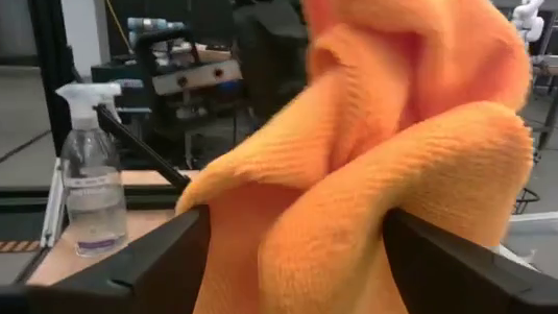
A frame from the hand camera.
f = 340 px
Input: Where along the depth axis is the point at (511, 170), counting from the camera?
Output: About 9.3 cm.
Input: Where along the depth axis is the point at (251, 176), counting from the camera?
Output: About 9.3 cm.
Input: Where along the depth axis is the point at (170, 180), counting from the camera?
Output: About 62.4 cm.
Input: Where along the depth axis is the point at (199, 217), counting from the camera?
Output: About 9.2 cm.
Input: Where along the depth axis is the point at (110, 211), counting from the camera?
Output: About 48.6 cm.
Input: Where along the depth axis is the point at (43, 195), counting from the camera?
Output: About 62.6 cm.
